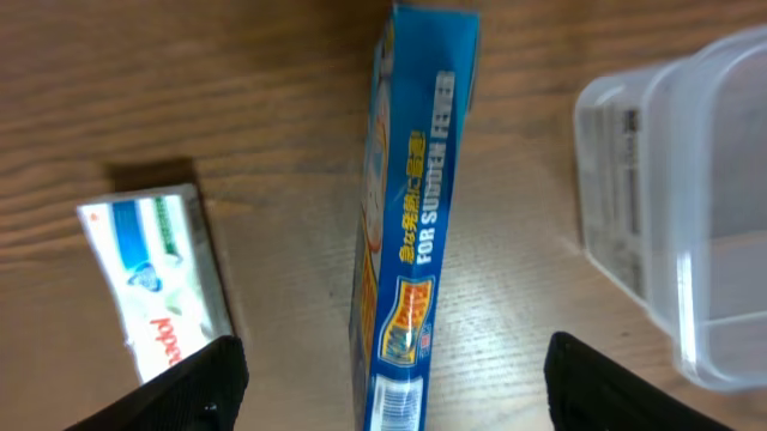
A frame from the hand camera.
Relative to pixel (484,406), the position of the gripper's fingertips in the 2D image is higher.
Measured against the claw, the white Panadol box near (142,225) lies left.
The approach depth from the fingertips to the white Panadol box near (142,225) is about 0.104 meters.
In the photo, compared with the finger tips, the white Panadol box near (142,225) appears higher.
